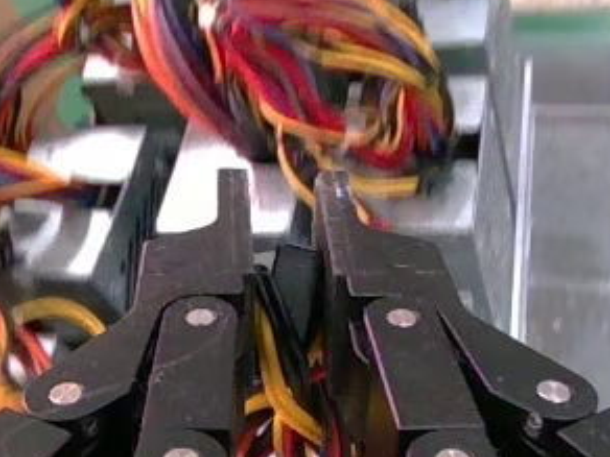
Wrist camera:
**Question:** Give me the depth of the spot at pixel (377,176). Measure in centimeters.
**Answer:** about 38.5 centimetres

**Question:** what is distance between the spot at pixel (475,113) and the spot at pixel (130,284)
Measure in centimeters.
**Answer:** about 17.5 centimetres

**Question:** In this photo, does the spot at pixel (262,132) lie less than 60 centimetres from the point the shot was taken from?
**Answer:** yes

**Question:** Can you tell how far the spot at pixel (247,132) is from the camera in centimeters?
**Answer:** about 37.6 centimetres

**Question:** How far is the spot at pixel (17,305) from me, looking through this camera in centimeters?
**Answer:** about 41.1 centimetres

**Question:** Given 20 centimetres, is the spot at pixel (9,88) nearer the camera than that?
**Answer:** no

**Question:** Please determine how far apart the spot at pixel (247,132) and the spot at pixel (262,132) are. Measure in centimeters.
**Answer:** about 0.6 centimetres

